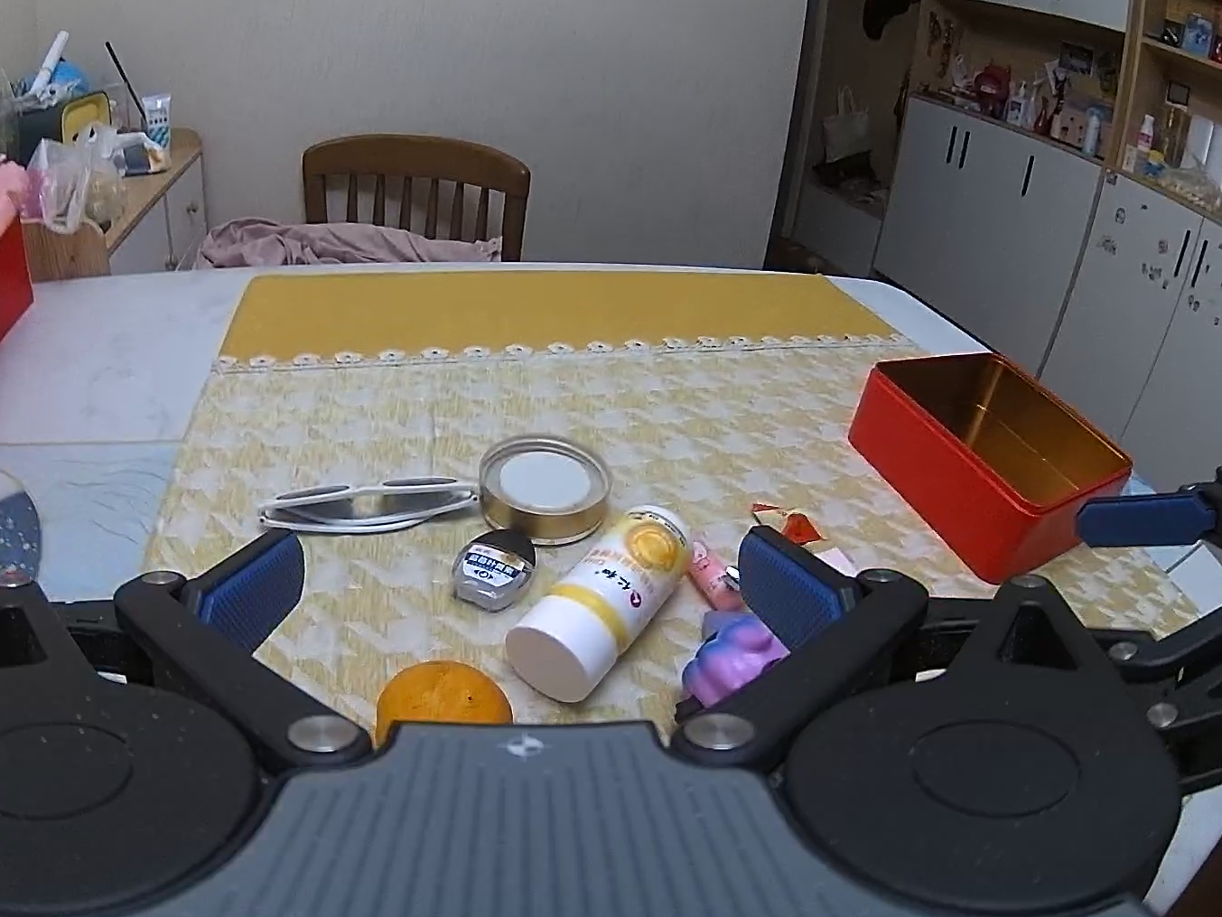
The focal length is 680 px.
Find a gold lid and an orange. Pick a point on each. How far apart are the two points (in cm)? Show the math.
Gold lid: at (540, 486), depth: about 39.0 cm
Orange: at (440, 689), depth: about 23.0 cm
Difference across the image: about 6.5 cm
Depth difference = 39.0 - 23.0 = 16.0 cm
Distance = sqrt(difference across the image^2 + depth difference^2) = sqrt(6.5^2 + 16.0^2) = 17.3 cm
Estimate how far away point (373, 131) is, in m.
1.255
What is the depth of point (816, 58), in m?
2.874
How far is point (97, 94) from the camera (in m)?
0.887
